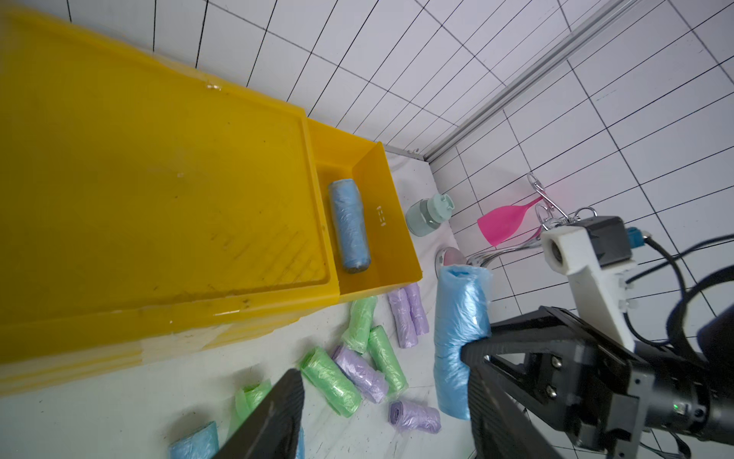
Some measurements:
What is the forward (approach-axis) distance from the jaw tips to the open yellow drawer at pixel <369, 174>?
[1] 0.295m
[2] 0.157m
1
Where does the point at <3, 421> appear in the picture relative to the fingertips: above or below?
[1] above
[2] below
2
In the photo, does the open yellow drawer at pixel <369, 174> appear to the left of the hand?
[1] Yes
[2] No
1
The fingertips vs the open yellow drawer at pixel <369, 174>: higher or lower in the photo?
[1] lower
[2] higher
1
